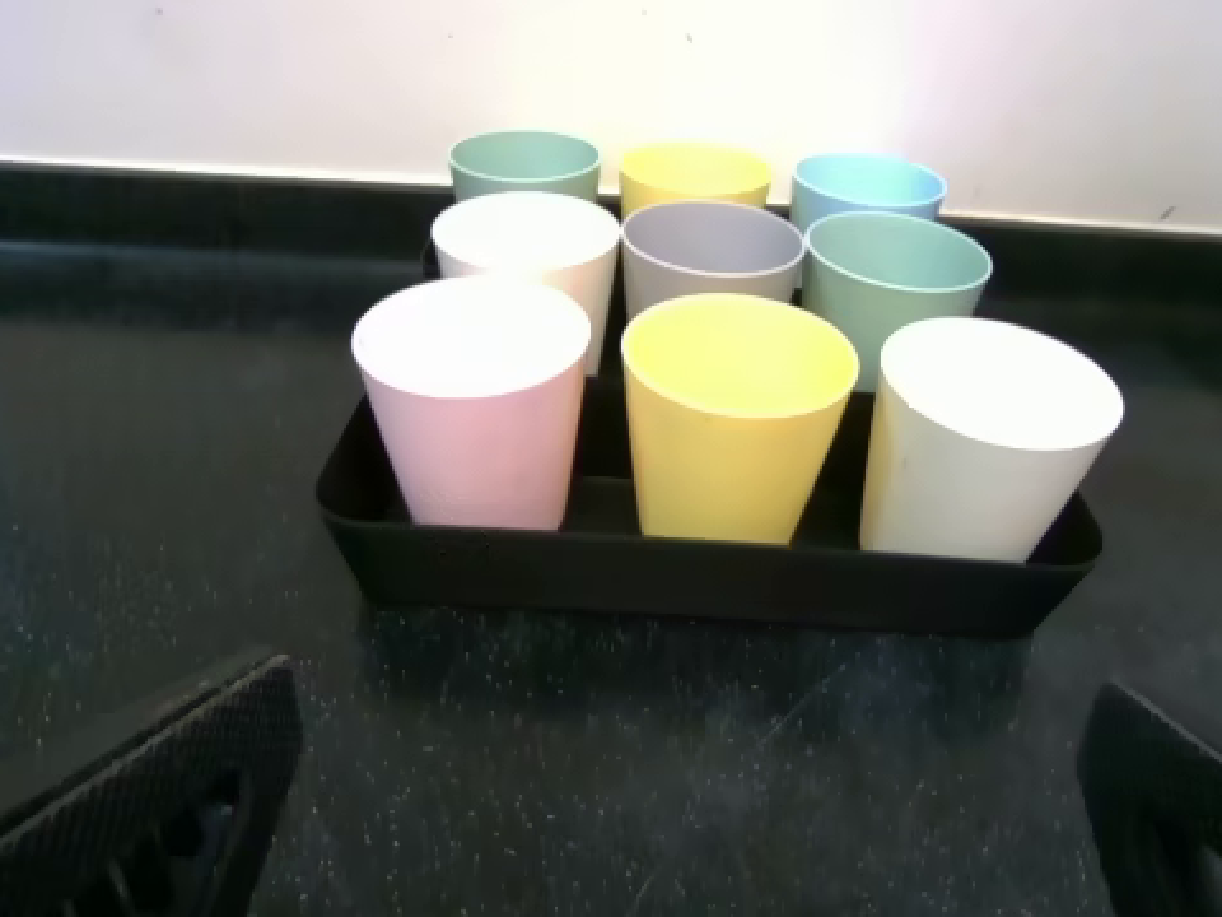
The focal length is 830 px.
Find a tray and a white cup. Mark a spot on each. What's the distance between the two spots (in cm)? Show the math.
Tray: pixel (589, 569), depth ≈ 27.1 cm
White cup: pixel (996, 406), depth ≈ 27.2 cm
Difference in the image plane ≈ 14.5 cm
Depth difference = 27.2 - 27.1 = 0.1 cm
Straight-line distance = √(difference in the image plane² + depth difference²) = √(14.5² + 0.1²) = 14.5 cm
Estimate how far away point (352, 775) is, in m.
0.239
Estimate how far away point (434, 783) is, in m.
0.238
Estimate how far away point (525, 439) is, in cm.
25.6
